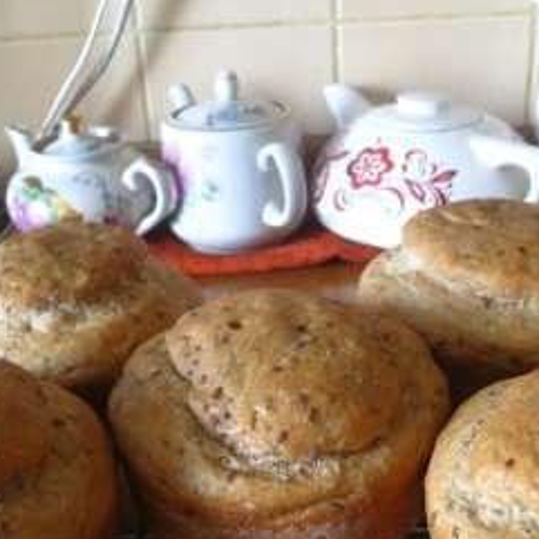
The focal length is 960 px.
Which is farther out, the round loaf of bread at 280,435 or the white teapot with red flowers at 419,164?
The white teapot with red flowers.
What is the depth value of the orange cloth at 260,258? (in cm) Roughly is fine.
Roughly 58 centimeters.
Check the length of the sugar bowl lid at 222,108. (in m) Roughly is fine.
Roughly 0.07 meters.
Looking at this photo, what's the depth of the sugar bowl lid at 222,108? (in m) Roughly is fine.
Roughly 0.56 meters.
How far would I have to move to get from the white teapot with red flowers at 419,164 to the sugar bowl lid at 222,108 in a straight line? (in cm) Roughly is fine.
Roughly 12 centimeters.
